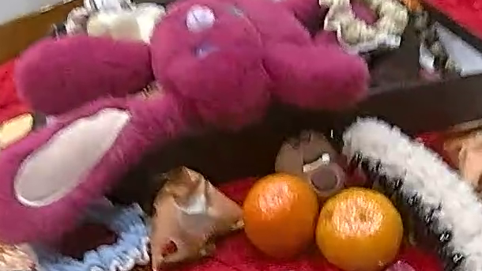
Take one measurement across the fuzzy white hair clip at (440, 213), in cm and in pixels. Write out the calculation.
Actual size: about 3.4 cm
Endpoints: (416, 232), (474, 188)
Apparent size = sqrt((474 - 416)^2 + (232 - 188)^2) = 73 px
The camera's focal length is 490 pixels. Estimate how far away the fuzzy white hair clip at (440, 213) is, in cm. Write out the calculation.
Depth = focal length * actual size / apparent size = 490 * 3.4 / 73 = 22.8 cm
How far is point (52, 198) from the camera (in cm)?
19.6
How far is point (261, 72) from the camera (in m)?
0.24
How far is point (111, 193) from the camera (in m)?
0.25
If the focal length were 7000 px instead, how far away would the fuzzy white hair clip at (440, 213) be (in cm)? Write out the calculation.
Depth = focal length * actual size / apparent size = 7000 * 3.4 / 73 = 326.0 cm
